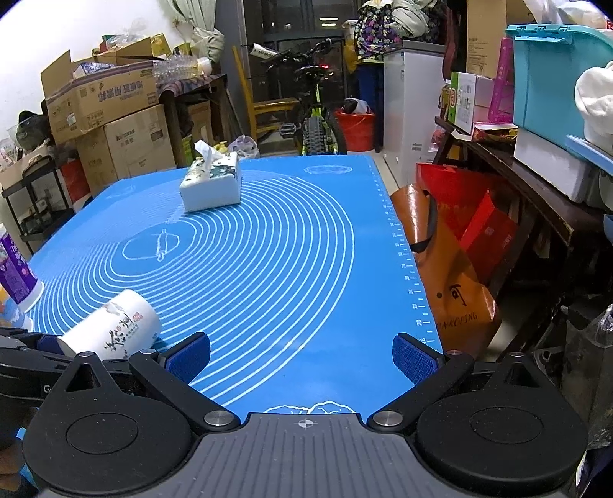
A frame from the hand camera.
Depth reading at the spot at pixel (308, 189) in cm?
about 45.3 cm
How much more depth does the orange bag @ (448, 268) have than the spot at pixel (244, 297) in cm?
about 32.3 cm
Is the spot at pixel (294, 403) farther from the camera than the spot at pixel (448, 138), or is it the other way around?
the spot at pixel (448, 138)
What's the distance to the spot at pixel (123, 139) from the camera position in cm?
about 90.7 cm
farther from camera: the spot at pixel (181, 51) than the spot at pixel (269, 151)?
nope
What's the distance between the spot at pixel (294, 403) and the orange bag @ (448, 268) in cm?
about 53.5 cm
